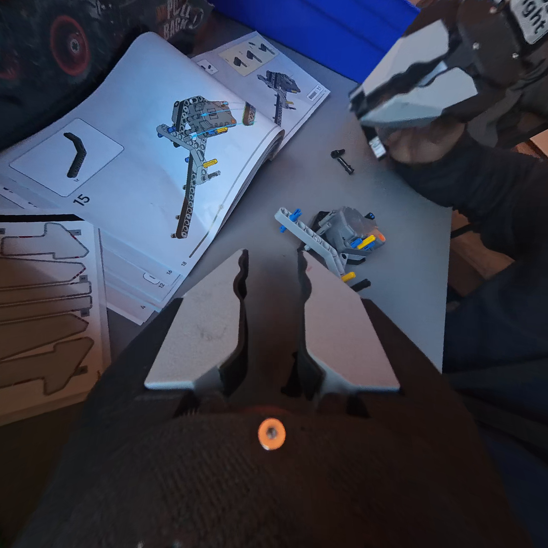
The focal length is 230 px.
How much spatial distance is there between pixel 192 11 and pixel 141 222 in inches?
7.91

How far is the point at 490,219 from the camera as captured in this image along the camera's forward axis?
35.5cm

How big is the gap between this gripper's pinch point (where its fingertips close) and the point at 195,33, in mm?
243

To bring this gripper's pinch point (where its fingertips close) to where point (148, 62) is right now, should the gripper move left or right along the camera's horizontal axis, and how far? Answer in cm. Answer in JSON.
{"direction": "left", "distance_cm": 9.3}

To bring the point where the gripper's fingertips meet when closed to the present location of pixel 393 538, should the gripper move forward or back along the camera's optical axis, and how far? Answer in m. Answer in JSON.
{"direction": "back", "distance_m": 0.115}

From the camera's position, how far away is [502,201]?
0.336 meters

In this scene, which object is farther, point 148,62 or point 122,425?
point 148,62

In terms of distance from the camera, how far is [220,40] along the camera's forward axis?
274 mm

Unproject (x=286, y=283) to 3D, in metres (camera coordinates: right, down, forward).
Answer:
(0.010, 0.008, 0.187)

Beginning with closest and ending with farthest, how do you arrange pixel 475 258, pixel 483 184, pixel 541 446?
pixel 541 446
pixel 483 184
pixel 475 258

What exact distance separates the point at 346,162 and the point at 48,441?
34.1 cm

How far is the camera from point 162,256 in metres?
0.154

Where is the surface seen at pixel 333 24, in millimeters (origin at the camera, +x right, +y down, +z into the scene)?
(80, -337, 310)

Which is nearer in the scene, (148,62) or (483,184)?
(148,62)

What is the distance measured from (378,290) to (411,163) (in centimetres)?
18.7

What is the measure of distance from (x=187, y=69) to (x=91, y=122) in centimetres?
8.2

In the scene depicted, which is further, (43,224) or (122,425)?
(43,224)

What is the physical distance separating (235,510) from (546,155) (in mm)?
6084

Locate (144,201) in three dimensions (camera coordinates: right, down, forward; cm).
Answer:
(-9.0, -5.1, 16.0)

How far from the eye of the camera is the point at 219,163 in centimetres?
16.8

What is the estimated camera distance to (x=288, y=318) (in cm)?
17.6

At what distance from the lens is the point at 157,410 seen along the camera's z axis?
0.058 m

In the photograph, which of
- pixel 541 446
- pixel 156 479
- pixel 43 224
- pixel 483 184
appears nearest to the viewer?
pixel 156 479

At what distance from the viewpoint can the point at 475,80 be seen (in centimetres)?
18.3

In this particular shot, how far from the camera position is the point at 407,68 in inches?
6.59

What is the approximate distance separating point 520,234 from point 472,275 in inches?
6.06

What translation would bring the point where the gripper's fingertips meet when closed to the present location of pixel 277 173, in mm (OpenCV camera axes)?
(4, -84, 76)
